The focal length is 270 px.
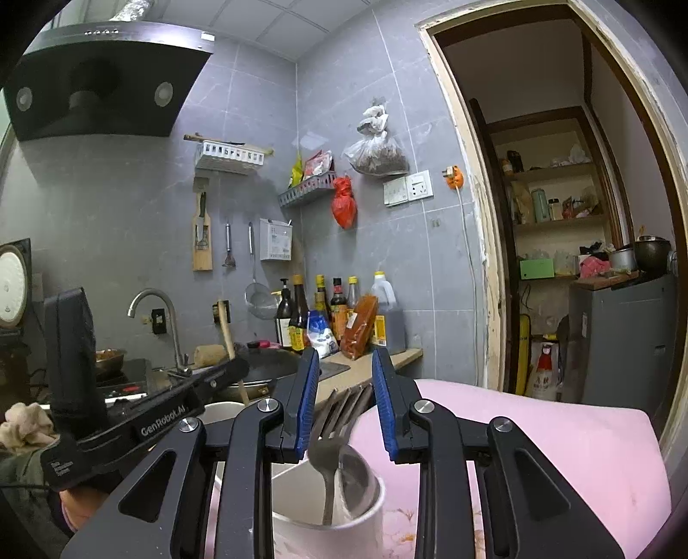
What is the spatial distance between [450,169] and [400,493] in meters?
0.758

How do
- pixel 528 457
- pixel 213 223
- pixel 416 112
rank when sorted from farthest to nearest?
1. pixel 213 223
2. pixel 416 112
3. pixel 528 457

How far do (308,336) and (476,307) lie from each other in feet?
1.715

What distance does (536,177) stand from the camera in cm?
141.8

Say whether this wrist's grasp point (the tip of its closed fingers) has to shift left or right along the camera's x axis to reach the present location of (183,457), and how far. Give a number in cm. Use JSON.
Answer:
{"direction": "left", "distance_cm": 4.4}

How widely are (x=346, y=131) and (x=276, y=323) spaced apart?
2.628 ft

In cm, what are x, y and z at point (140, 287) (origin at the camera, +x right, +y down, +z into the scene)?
(-64.4, 0.1, 67.0)

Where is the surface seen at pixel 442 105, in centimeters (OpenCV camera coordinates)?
(32.5, -58.3, 65.7)

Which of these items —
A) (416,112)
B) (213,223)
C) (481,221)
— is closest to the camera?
(481,221)

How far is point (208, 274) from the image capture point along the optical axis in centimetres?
84.5

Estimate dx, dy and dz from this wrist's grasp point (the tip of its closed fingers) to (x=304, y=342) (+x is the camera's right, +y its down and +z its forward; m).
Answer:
(-0.122, 0.142, 0.713)

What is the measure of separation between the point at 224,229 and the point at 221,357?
0.458m

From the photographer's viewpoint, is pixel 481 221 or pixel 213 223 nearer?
pixel 481 221

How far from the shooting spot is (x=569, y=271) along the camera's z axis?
50.44 inches

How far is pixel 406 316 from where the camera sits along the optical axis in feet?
2.701

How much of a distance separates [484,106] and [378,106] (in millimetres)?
1427

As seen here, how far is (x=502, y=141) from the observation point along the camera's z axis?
1.568 meters

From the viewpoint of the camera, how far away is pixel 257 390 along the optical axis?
20.78 inches

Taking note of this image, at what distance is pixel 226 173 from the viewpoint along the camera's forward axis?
0.898 m

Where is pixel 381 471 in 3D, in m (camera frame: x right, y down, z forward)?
(0.047, 0.217, 0.254)

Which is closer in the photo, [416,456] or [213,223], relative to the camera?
[416,456]

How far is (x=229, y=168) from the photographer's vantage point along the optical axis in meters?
0.863

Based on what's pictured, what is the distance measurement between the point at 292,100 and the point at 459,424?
4.949 ft

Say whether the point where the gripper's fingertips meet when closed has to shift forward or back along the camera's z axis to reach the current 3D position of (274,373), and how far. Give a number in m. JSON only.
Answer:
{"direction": "forward", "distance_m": 0.440}

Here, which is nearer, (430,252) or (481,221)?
(481,221)

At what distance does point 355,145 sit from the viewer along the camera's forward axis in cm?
80.1

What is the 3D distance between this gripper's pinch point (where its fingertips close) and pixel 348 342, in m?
0.665
